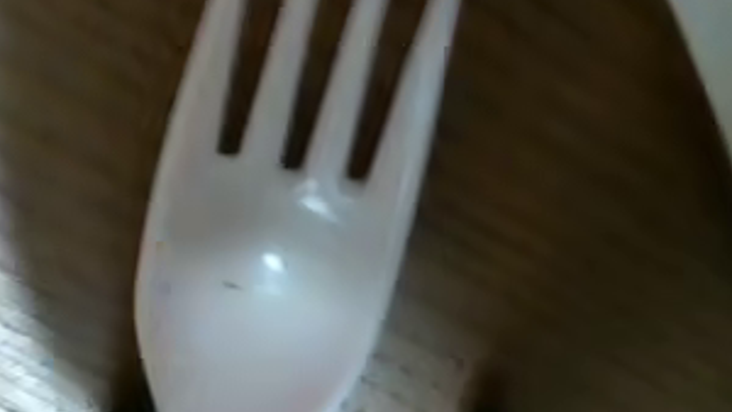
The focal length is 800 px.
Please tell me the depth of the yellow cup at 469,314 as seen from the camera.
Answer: I don't see a yellow cup.
